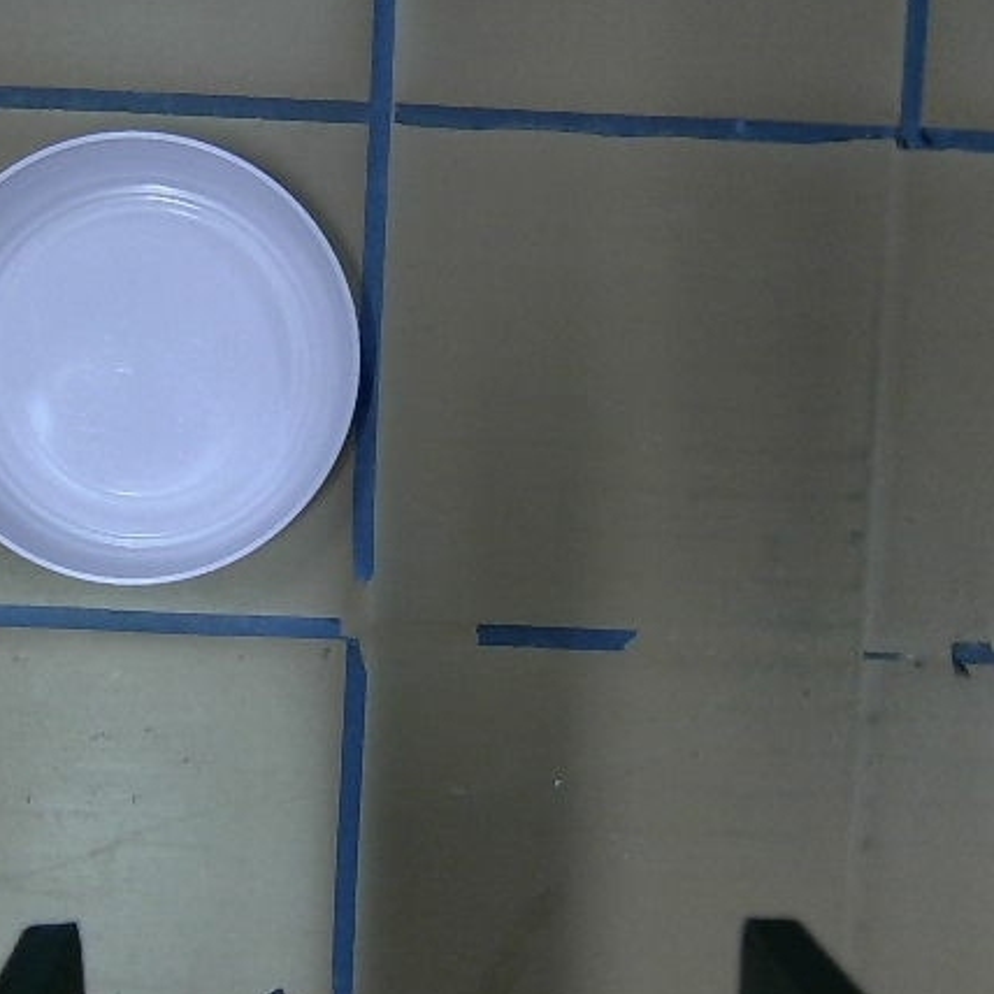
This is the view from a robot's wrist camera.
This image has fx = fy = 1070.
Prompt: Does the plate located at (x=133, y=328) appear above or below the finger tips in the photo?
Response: above

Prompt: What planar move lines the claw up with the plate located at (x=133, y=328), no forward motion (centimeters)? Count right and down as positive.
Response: -10.6, -12.3

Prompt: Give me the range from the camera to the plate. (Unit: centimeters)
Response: 49.8

